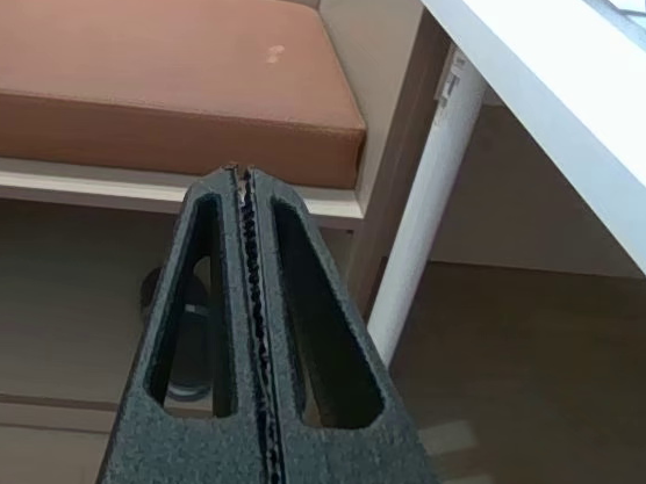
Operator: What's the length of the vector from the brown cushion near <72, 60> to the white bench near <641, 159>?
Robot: Around 66.7 centimetres
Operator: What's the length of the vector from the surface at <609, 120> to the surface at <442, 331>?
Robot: Around 97.2 centimetres
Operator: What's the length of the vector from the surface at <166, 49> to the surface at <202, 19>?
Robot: Around 13.2 centimetres
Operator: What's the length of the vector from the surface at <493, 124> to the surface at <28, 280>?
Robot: Around 85.3 centimetres
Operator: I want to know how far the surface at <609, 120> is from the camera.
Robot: Around 45.8 centimetres
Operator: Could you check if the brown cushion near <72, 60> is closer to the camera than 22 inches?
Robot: No
